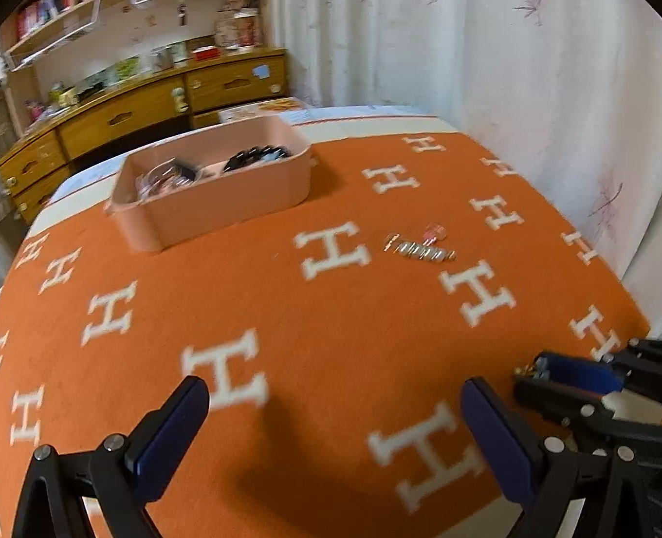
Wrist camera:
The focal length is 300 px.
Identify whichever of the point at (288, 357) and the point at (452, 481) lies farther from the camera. the point at (288, 357)
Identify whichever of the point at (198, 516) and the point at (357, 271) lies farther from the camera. the point at (357, 271)
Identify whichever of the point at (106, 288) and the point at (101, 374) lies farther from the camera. the point at (106, 288)
